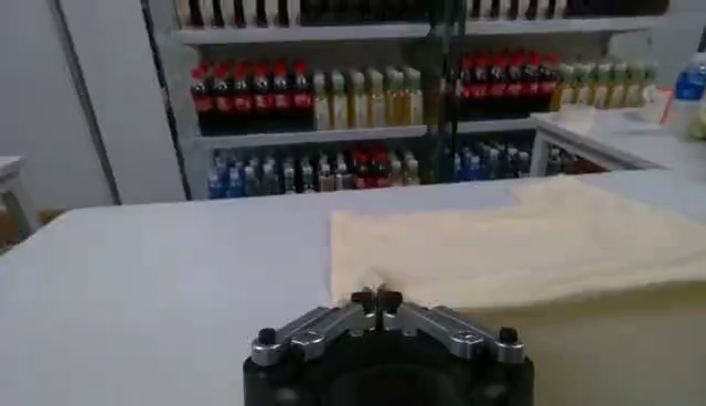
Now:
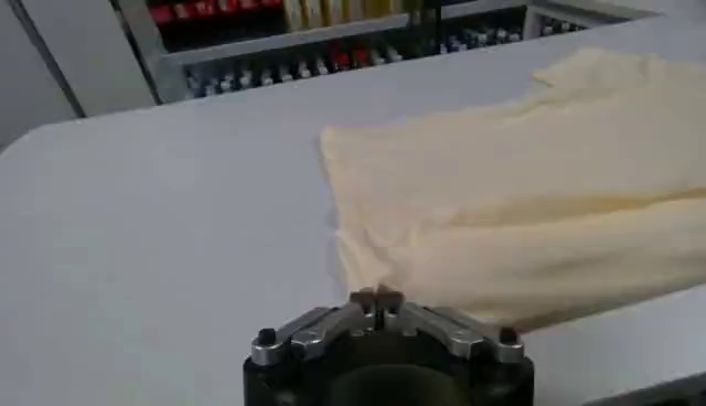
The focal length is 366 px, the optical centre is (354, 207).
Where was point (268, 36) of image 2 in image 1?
[296, 132]
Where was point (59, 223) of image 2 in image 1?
[72, 327]
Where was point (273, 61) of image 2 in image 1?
[296, 151]
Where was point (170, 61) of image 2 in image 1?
[202, 143]
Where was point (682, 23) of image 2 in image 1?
[680, 178]
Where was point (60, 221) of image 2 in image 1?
[73, 324]
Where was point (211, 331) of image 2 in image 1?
out of view
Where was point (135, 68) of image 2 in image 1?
[168, 142]
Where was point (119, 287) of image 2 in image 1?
out of view
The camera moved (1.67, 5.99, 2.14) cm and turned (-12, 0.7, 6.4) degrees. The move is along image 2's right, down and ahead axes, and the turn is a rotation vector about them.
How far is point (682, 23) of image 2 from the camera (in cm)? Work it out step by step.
Match in image 1: (680, 178)
Lens distortion: small
Without the rotation = (680, 178) rotated by (12, -0.7, -6.4) degrees = (678, 61)
Parallax in y = 61 − 23 = 38 px
Pixels from centre = 61 − 207 = -146 px
Depth = (focal length × move down − pixels from centre × move ahead) / parallax = (366 × 5.99 − (-146) × 2.14) / 38 = (2192.34 − (-312.44)) / 38 = 2504.78 / 38 = 65.9 cm
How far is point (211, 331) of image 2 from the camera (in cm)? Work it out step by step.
Match in image 1: out of view, so can't triangulate
Depth by eye ≈ 24.8 cm
